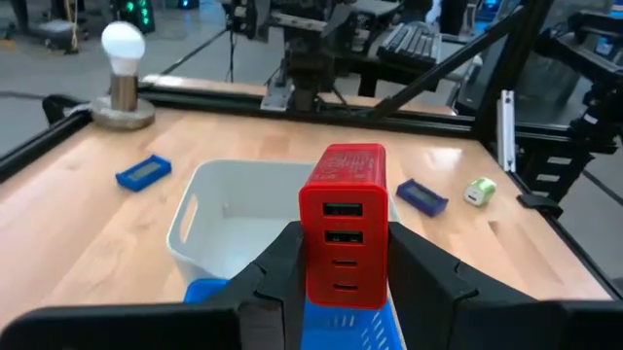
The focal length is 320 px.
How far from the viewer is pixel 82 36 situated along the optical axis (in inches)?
144.58

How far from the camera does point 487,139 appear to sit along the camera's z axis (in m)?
0.618

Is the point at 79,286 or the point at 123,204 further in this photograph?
the point at 123,204

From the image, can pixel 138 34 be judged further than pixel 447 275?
Yes

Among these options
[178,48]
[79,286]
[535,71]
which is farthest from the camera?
[178,48]

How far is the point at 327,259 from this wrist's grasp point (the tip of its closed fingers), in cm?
1.3

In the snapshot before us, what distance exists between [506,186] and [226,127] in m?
0.480

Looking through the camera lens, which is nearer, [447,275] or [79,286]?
[447,275]

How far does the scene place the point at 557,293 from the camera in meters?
0.333

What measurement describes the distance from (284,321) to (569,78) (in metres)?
2.083

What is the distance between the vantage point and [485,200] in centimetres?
44.4

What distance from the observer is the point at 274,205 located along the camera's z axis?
0.369 meters

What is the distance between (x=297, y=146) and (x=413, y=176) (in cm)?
19.6

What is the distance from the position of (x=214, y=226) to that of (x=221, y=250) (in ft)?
0.106

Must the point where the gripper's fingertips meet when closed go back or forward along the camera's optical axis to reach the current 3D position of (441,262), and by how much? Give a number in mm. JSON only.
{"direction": "back", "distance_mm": 36}

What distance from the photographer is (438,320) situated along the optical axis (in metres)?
0.066

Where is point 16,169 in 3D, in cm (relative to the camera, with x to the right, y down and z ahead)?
(-38.8, -1.2, 40.7)

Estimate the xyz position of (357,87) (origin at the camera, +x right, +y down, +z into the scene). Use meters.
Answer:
(0.118, -0.248, 0.853)

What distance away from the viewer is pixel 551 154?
636 mm

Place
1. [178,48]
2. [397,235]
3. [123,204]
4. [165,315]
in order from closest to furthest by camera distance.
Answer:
[165,315] → [397,235] → [123,204] → [178,48]

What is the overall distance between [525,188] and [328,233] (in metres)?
0.516

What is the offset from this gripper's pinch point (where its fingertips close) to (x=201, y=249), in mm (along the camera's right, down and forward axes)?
(-123, 53, 209)

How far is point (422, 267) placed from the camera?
0.073m

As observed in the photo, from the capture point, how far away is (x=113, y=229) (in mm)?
347

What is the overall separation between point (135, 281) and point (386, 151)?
42.0 cm

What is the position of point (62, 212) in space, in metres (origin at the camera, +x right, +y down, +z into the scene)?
(-0.289, 0.039, 0.359)

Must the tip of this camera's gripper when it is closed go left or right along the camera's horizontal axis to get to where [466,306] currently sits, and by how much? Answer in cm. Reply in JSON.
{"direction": "right", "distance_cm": 1.7}
